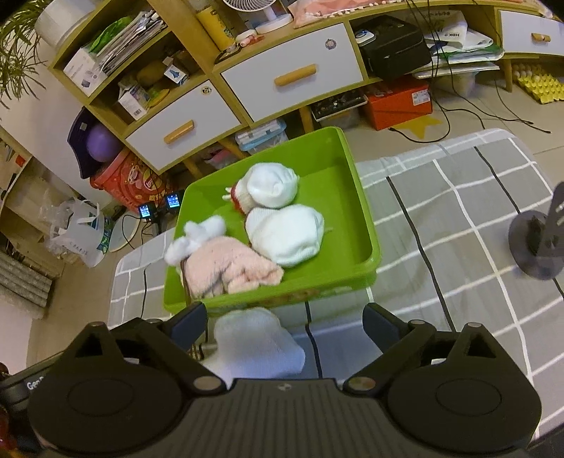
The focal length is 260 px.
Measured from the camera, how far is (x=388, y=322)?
0.095 meters

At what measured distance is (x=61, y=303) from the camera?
1343 mm

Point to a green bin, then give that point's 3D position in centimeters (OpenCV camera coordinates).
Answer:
[357,183], at (7.4, -6.0, 25.2)

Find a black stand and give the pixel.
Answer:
(543, 240)

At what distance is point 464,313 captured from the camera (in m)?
0.202

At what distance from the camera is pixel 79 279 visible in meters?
1.287

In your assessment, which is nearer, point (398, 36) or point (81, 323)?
point (398, 36)

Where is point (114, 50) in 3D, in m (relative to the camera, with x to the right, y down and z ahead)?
(-0.431, -0.493, 0.425)

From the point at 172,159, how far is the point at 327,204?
66.2 cm

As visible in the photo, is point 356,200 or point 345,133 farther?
point 345,133

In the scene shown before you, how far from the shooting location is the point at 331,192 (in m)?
0.343

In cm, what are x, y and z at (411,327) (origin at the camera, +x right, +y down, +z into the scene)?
(4.7, 3.1, 8.5)

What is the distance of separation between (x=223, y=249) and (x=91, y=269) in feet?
4.677

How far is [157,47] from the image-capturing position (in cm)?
60.4

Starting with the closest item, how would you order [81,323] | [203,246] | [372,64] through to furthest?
[203,246]
[372,64]
[81,323]

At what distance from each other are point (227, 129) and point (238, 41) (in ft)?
0.964

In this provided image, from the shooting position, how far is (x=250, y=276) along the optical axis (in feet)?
0.870

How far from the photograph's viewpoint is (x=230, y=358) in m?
0.238

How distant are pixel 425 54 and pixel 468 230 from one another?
63.1 centimetres
